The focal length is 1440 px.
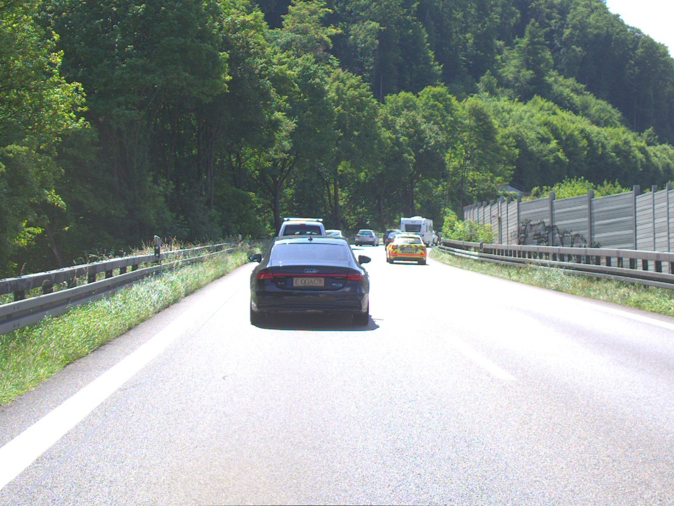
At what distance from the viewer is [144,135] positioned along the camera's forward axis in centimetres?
7137

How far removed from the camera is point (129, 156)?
7140 cm

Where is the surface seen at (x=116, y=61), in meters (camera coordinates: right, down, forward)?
(-10.40, -8.95, 67.76)

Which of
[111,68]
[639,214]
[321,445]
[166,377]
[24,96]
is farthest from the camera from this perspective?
[111,68]

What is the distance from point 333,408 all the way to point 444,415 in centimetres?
100

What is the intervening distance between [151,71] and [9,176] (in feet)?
144

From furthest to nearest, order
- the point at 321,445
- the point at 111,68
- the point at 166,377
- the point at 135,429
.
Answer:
the point at 111,68 → the point at 166,377 → the point at 135,429 → the point at 321,445

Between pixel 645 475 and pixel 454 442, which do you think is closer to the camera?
pixel 645 475

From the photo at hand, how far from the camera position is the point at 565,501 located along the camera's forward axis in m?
8.30

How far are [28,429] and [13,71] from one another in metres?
18.1

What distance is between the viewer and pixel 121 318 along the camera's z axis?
65.2ft

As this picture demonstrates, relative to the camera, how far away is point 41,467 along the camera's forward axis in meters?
9.28

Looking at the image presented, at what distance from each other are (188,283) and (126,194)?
44.4m

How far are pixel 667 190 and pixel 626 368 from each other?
3510 centimetres

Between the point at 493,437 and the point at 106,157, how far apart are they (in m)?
57.0

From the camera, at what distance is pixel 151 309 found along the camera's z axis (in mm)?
23177

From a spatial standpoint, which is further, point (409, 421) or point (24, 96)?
point (24, 96)

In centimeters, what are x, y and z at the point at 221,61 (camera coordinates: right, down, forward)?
(-571, -944, 7157)

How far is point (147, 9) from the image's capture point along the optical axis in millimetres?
67960

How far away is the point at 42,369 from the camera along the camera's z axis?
545 inches

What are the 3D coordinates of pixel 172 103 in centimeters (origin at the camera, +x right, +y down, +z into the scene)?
(-840, -758, 7374)

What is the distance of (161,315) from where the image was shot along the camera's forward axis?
24.3 m

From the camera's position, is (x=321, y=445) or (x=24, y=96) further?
(x=24, y=96)
